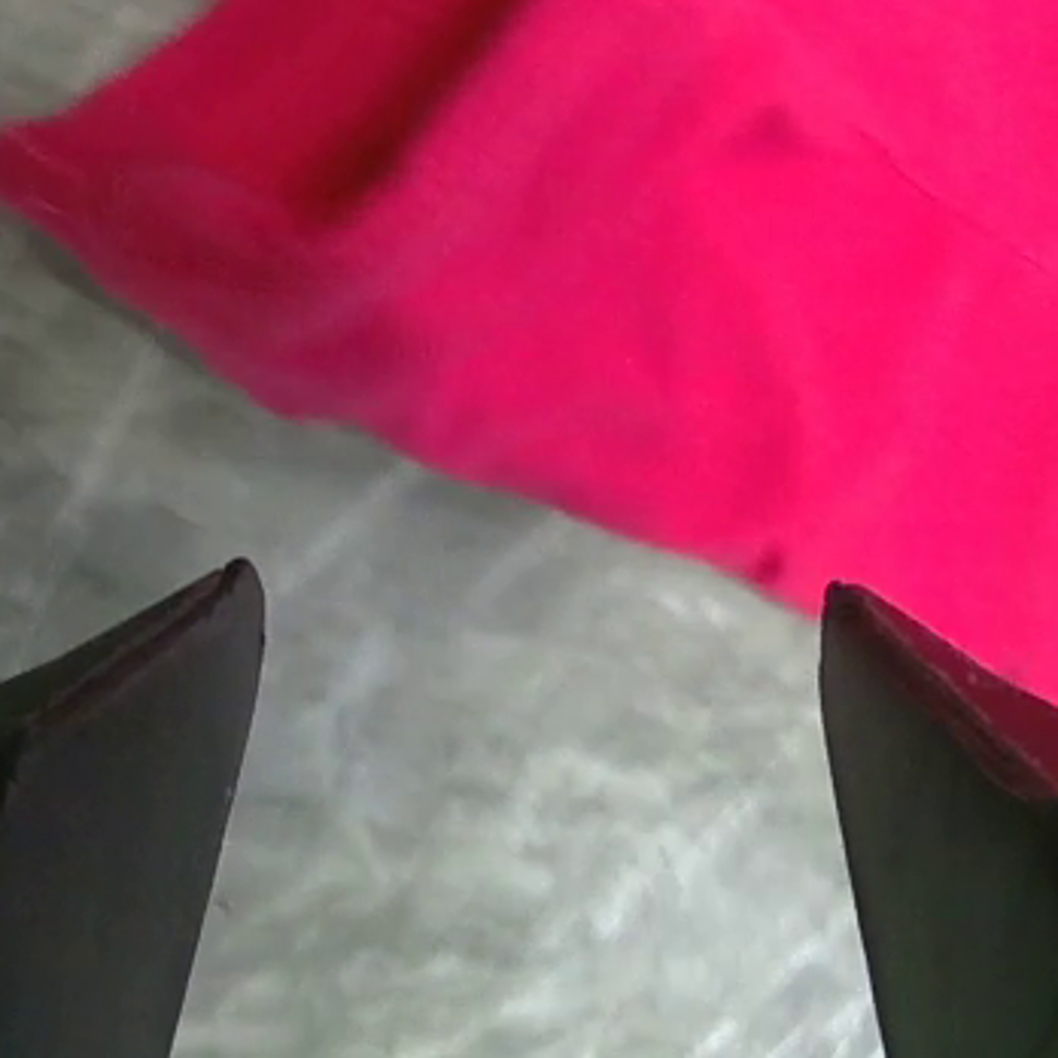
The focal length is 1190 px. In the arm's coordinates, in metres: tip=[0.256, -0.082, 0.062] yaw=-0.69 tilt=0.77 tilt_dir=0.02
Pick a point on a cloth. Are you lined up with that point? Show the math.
Cloth: pixel (986, 199)
Where the gripper would land if lowered straight down: (354, 466)
Gap right in the image ~ 0.131 m
Gap up in the image ~ 0.032 m
Image right, in the arm's axes = (cos(yaw), sin(yaw)) = (cos(-0.69), sin(-0.69)) = (0.771, -0.637)
Image up, in the arm's axes = (-sin(yaw), cos(yaw)) = (0.637, 0.771)
Move = gap right * image right + gap up * image up = 0.131 * (0.771, -0.637) + 0.032 * (0.637, 0.771) = (0.121, -0.059) m
New position = tip + move = (0.256, -0.082) + (0.121, -0.059) = (0.377, -0.141) m
Length of the move = sqrt(0.121**2 + (-0.059)**2) = 0.135 m
Lined up (within 0.02 m)? 0.135 >= 0.02, so no
